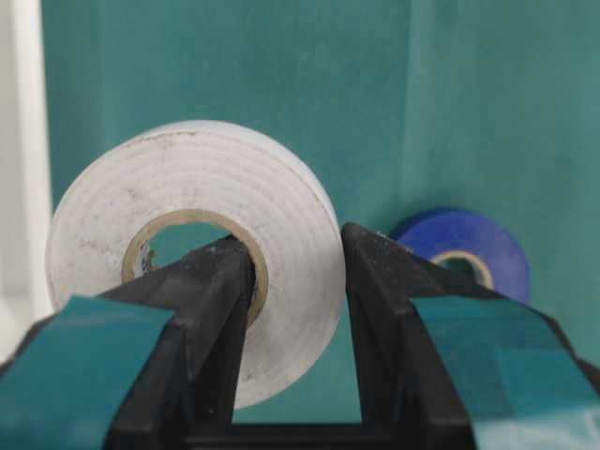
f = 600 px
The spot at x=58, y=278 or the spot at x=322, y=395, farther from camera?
The spot at x=322, y=395
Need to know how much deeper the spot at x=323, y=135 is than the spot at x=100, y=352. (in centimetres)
22.0 cm
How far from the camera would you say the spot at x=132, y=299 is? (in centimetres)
9.7 cm
